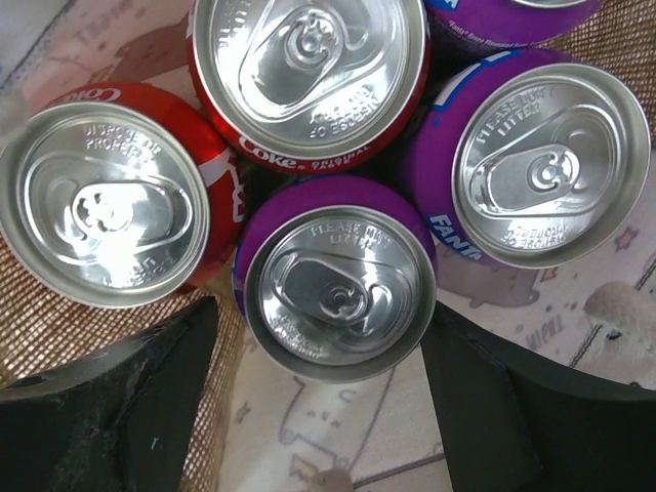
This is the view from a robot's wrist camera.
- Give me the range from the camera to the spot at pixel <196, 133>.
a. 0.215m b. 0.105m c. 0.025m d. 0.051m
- b
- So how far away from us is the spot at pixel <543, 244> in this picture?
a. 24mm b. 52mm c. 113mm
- c
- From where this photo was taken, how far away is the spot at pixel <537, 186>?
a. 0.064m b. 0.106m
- b
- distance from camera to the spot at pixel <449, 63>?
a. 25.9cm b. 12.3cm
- b
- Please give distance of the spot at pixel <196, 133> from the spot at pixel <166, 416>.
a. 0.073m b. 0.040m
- a
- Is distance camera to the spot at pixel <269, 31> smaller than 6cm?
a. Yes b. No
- b
